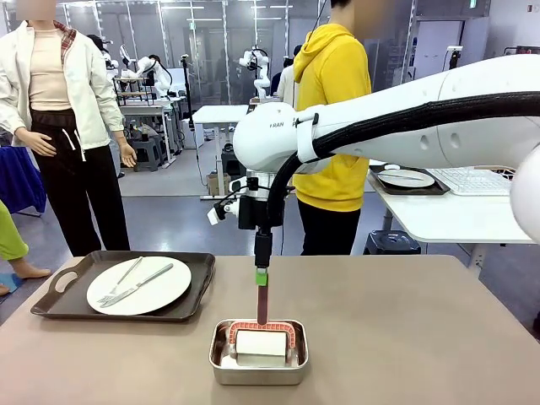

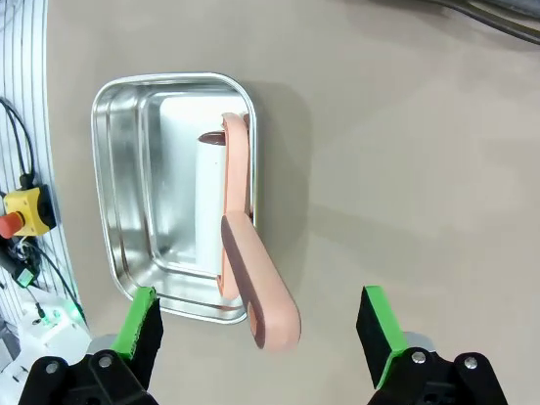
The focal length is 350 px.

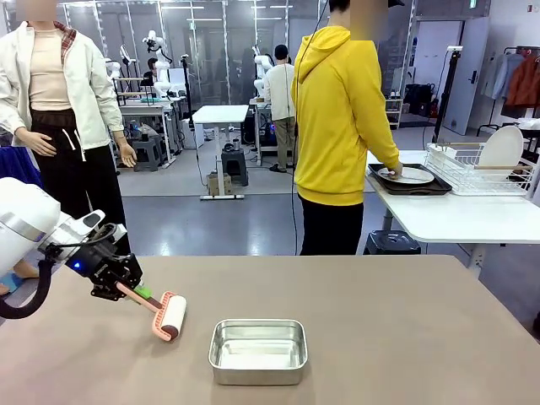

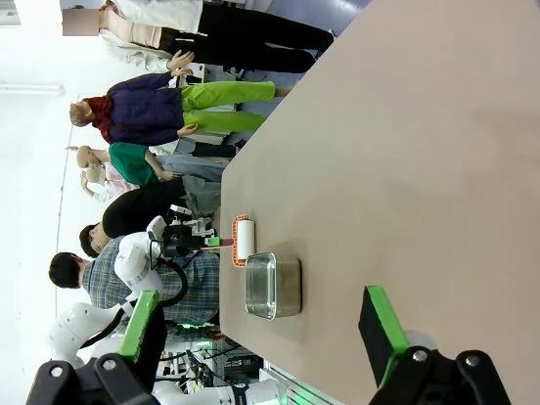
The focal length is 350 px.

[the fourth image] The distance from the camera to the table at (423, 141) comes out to 37 cm.
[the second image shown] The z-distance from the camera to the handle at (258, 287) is 15 cm.
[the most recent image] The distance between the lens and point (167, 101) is 257 cm.
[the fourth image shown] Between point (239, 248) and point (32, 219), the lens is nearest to point (239, 248).
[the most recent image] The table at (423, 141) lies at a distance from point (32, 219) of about 522 cm.
